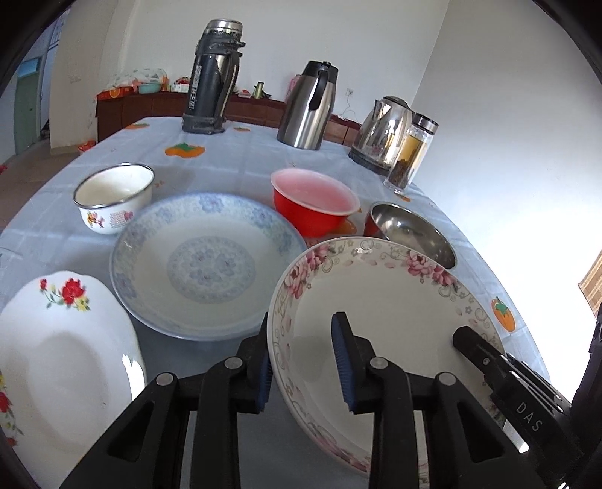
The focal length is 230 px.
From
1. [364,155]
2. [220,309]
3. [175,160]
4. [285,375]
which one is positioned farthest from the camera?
[364,155]

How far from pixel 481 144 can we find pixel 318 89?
181.1cm

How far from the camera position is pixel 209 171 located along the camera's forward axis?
1.135 feet

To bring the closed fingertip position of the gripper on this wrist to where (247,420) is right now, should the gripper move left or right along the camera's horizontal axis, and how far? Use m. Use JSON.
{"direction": "left", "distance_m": 0.036}

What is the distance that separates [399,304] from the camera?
16.4 cm

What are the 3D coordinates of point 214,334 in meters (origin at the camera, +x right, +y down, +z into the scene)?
(-0.056, 0.047, 0.133)

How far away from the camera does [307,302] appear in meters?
0.142

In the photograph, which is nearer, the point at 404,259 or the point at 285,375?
the point at 285,375

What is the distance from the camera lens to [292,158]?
49.2 cm

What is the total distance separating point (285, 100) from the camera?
2.047m

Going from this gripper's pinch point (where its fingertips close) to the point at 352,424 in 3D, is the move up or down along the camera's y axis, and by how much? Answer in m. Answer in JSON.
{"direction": "down", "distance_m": 0.049}

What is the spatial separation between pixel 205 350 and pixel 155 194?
0.764ft

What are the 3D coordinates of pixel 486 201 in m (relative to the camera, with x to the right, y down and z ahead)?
(1.437, -0.458, 1.358)

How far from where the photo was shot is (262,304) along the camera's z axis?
18.6cm

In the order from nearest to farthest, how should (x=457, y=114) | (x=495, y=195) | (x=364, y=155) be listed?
(x=364, y=155), (x=495, y=195), (x=457, y=114)

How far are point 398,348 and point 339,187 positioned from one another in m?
0.235

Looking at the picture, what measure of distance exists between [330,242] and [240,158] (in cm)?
35.2

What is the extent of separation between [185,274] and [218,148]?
1.205ft

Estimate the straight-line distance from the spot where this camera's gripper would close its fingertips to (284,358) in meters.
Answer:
0.031

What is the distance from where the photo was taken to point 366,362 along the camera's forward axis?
0.256 feet

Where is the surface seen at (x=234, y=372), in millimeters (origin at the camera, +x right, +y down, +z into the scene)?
(-24, 39, 71)

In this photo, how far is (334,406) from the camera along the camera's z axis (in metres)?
0.102

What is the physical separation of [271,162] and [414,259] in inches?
14.38

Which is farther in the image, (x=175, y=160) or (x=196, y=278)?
(x=175, y=160)

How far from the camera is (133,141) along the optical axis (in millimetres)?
383

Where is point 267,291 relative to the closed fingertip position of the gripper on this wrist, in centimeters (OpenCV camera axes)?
(-3.1, -0.7, 6.7)

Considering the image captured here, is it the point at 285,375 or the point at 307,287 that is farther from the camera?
the point at 307,287
